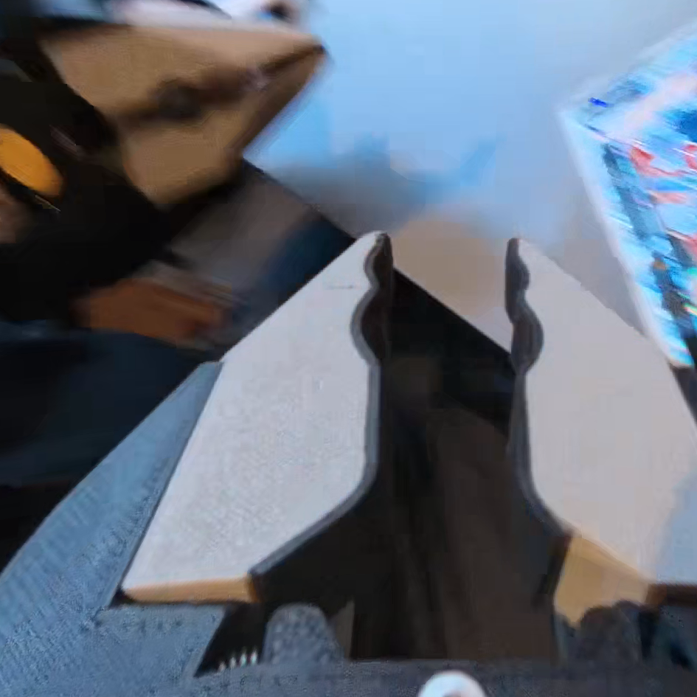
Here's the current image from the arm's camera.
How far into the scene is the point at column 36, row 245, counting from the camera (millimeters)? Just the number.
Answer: 349
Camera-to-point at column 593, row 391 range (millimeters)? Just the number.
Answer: 85
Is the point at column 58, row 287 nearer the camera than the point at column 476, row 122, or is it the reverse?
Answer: point at column 476, row 122
